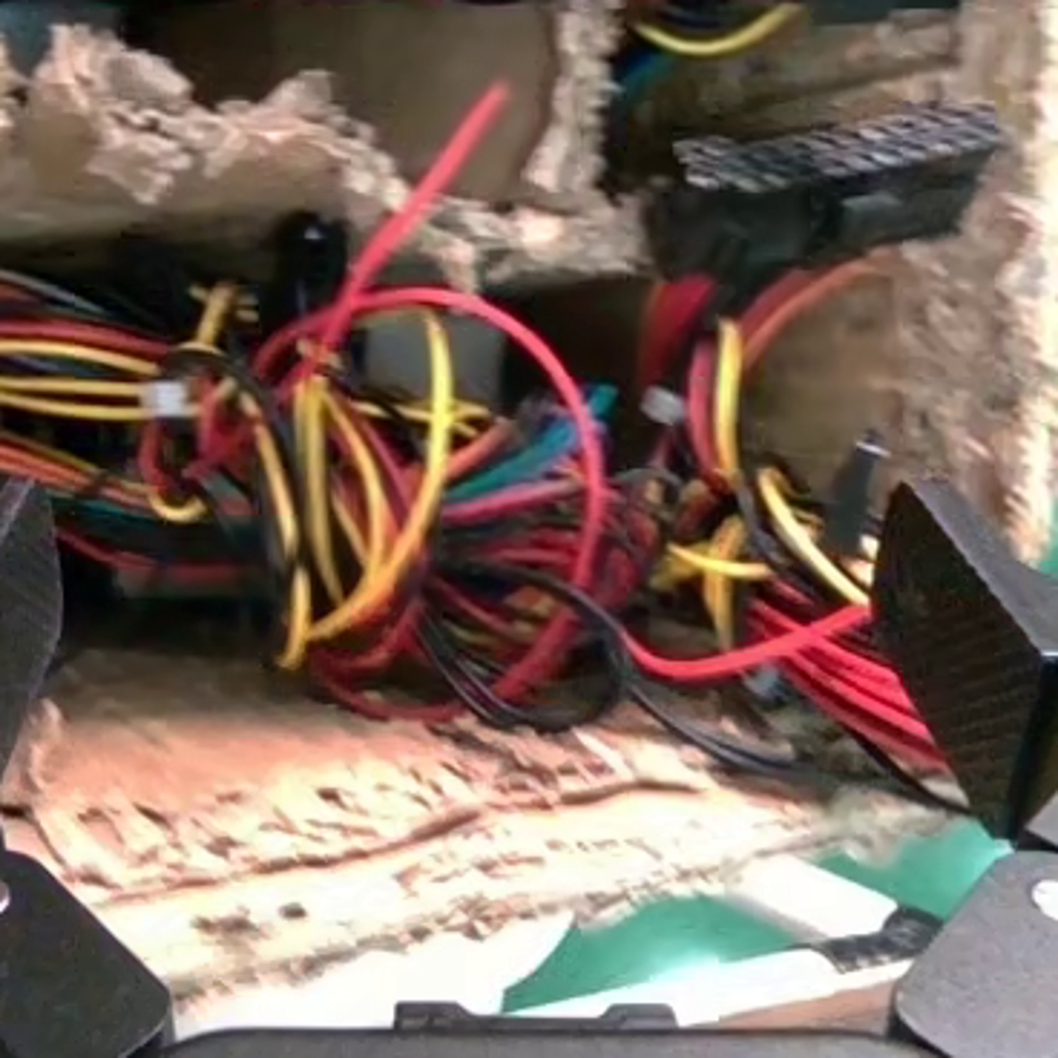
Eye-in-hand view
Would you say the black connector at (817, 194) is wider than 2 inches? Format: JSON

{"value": false}

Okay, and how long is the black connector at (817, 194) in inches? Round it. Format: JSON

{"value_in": 2}

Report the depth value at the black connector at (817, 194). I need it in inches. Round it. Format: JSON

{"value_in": 7}

